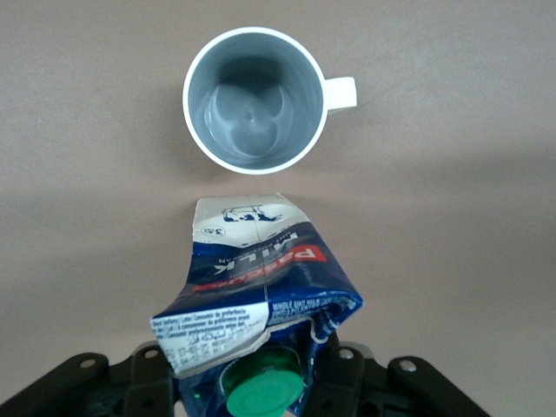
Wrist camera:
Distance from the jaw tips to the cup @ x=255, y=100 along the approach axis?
Approximately 11.8 centimeters.
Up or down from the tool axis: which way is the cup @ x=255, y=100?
Up.
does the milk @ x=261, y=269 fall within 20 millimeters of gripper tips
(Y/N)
N.
